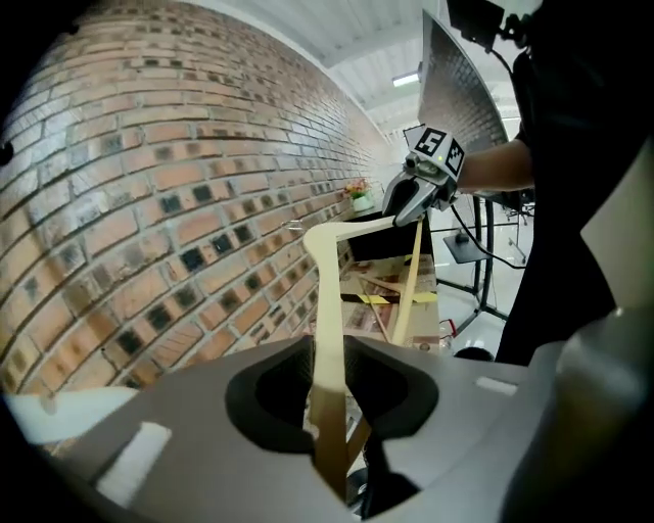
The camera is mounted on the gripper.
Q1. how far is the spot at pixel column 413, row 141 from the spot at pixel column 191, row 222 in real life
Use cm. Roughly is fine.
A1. 218 centimeters

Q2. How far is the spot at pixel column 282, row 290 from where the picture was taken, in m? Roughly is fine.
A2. 0.45 meters

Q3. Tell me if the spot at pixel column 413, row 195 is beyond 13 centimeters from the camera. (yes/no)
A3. yes

